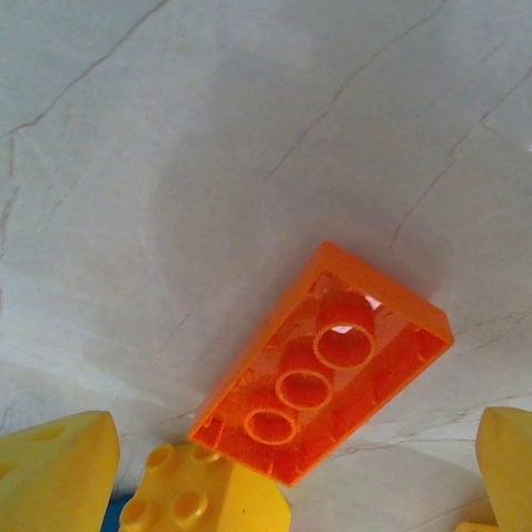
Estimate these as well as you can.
Turned a quarter turn counterclockwise, would the yellow brick at x=199, y=504 sit above the orange brick at x=322, y=365 in the picture?
1. yes 2. no
Answer: 2
Viewed upside down, would the orange brick at x=322, y=365 look higher in the photo than the yellow brick at x=199, y=504?
1. yes 2. no
Answer: 2
From the camera's view, the orange brick at x=322, y=365 is not on which side of the yellow brick at x=199, y=504: left or right?
1. left 2. right
Answer: 1
Calling sorted(objects, key=lambda o: o.y) on pixel coordinates with y pointing down, which is first, the orange brick at x=322, y=365 or the yellow brick at x=199, y=504?
1. the yellow brick 2. the orange brick
Answer: 2
